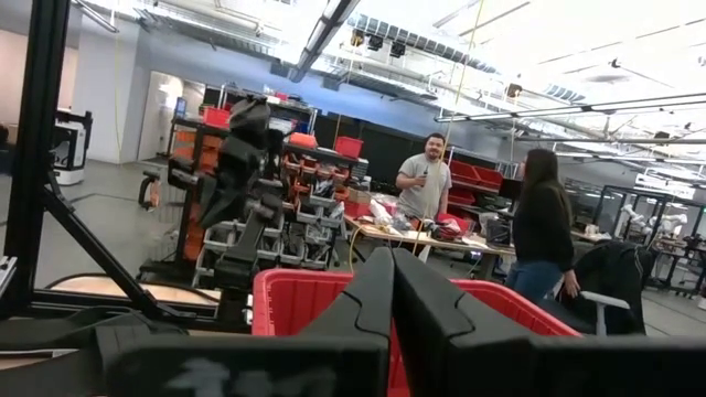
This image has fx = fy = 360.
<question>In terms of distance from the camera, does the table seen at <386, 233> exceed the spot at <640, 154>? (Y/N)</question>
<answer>N</answer>
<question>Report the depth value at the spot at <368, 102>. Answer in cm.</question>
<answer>Looks like 531.2 cm.</answer>
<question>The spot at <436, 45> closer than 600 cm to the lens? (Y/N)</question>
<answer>Y</answer>
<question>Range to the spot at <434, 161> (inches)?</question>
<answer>118.3 in or so.</answer>
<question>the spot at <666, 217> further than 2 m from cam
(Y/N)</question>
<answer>Y</answer>
